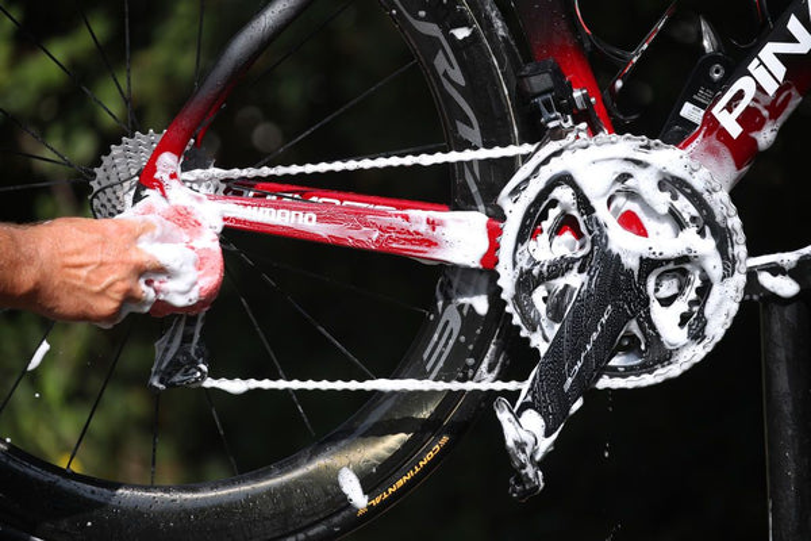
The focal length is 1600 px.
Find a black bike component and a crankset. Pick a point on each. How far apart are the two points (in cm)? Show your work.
Black bike component: pixel (584, 325), depth ≈ 140.5 cm
Crankset: pixel (610, 276), depth ≈ 139.6 cm
Gap across the image ≈ 4.8 cm
Depth gap = 140.5 − 139.6 = 0.9 cm
Total distance = √(gap across the image² + depth gap²) = √(4.8² + 0.9²) = 4.9 cm
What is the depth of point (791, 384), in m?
1.45
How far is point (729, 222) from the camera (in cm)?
137.9
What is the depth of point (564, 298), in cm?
143.1
